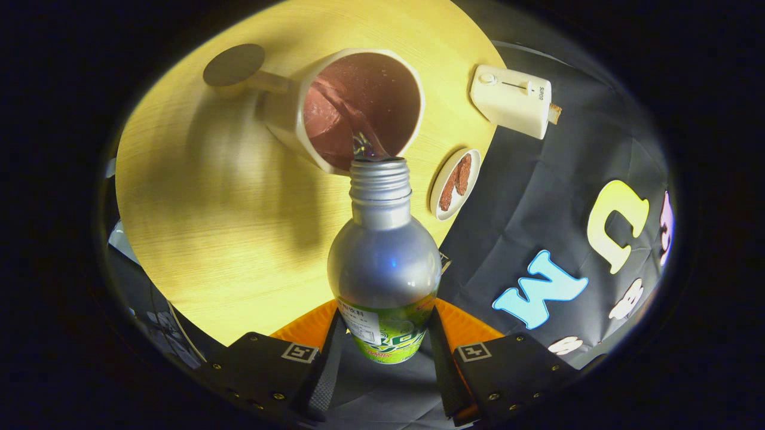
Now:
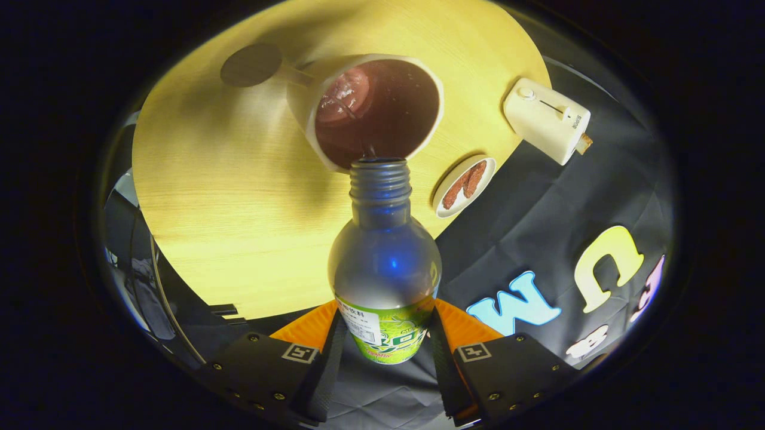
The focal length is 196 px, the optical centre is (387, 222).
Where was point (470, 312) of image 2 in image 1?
[496, 306]
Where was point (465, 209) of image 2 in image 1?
[463, 207]
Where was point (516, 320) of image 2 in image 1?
[546, 301]
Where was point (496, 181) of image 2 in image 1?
[484, 173]
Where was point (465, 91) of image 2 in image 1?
[432, 87]
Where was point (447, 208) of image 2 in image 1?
[445, 209]
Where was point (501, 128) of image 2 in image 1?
[475, 119]
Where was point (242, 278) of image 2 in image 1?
[259, 321]
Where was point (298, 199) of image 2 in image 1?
[296, 228]
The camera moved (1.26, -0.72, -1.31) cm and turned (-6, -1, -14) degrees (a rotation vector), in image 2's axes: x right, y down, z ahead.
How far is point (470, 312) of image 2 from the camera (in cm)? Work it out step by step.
Same point in image 1: (496, 306)
Lens distortion: too large to triangulate
Estimated depth: about 61.7 cm
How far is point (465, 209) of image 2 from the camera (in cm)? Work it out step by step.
Same point in image 1: (463, 207)
Lens distortion: small
Without the rotation = (463, 207) rotated by (6, 1, 14) degrees = (472, 206)
Disparity in x = 472 - 465 = 7 px, too small to triangulate
Estimated depth: about 63.4 cm
